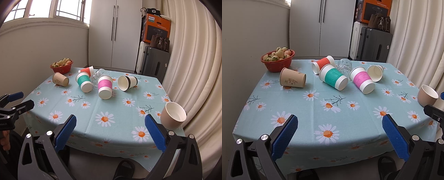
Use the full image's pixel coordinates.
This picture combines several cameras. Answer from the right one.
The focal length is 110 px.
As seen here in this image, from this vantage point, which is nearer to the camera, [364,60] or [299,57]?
[364,60]

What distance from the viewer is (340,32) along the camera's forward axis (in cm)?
149.0

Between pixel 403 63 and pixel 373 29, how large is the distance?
0.554m

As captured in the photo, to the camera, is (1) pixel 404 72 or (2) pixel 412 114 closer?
(2) pixel 412 114

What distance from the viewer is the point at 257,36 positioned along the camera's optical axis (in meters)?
0.617

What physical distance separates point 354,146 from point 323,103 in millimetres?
161

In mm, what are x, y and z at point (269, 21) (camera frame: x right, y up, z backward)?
(-656, 676, -756)

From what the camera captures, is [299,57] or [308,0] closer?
[308,0]

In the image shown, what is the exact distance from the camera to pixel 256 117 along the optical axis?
24.8cm

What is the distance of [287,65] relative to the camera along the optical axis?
0.467m

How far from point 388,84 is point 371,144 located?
30.3 centimetres

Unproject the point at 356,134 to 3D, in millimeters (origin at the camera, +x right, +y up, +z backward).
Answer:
(57, -113, -245)

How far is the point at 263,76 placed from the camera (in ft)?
1.388

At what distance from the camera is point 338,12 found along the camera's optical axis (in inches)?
50.19

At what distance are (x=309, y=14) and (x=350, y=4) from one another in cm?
65.0

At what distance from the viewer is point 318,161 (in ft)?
0.965

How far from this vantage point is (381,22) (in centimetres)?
102.0
